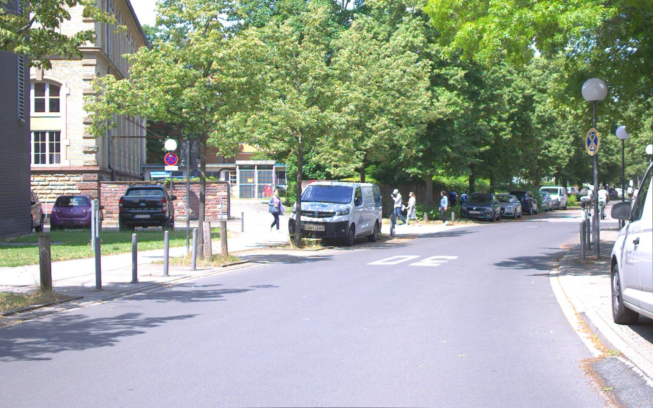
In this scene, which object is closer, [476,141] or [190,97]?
[190,97]

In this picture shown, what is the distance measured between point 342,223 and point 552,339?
22433mm

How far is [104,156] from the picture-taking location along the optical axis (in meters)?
55.1

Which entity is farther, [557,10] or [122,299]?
[557,10]

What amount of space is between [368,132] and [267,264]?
1395 centimetres

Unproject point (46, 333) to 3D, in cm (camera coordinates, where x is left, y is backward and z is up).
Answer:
(296, -1242, -141)

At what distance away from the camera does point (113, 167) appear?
5545 centimetres

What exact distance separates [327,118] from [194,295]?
14.5 meters

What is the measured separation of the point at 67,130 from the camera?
5516 cm

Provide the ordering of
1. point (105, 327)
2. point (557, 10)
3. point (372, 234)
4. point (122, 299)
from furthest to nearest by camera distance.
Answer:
point (372, 234)
point (557, 10)
point (122, 299)
point (105, 327)

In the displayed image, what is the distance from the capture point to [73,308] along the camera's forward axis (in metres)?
15.1

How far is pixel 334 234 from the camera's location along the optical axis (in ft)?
113

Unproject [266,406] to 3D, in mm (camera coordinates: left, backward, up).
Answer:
(391, -7845, -1379)

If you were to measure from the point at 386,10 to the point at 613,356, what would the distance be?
185 ft

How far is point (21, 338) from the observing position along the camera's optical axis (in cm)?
1200

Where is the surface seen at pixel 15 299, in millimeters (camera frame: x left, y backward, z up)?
(4225, -15949, -1357)

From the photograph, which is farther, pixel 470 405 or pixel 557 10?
pixel 557 10

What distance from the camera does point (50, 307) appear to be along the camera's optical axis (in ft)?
48.6

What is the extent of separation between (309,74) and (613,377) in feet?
79.4

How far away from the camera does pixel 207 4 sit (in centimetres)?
2423

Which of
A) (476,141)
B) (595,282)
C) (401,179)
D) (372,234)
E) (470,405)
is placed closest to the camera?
(470,405)

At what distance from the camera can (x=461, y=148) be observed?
5538 centimetres

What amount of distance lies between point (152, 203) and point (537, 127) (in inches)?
1217
